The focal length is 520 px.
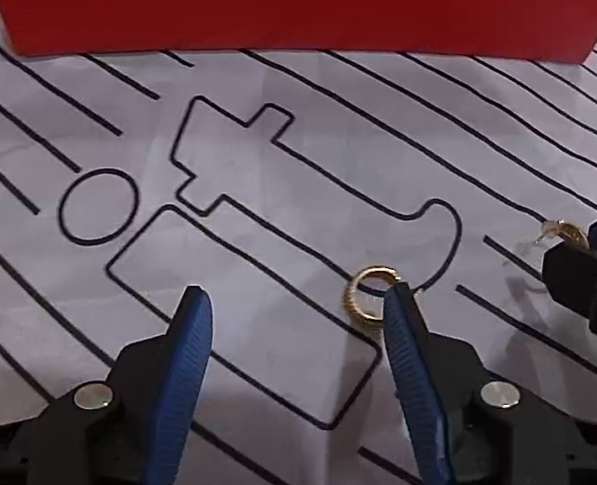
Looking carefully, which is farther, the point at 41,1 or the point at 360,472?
the point at 41,1

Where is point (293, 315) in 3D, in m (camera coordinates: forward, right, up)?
(0.141, -0.001, -0.020)

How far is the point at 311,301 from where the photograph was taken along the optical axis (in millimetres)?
143

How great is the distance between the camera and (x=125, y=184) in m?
0.152

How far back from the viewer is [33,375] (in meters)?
0.124

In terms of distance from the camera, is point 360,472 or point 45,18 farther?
point 45,18

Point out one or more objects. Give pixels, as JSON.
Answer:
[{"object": "gold hoop earring", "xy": [367, 302]}]

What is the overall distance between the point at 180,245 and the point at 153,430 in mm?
75

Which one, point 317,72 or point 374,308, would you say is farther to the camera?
point 317,72

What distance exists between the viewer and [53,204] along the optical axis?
0.480 feet

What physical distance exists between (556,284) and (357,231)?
61 millimetres

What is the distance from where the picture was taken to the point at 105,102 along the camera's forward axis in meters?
0.165

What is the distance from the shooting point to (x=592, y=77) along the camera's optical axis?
0.645 ft

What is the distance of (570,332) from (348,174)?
0.087m

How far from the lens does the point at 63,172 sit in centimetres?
15.2

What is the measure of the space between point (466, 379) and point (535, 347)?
0.228ft

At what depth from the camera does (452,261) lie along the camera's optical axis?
0.152 meters

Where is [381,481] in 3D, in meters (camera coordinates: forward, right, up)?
(0.124, 0.021, -0.063)
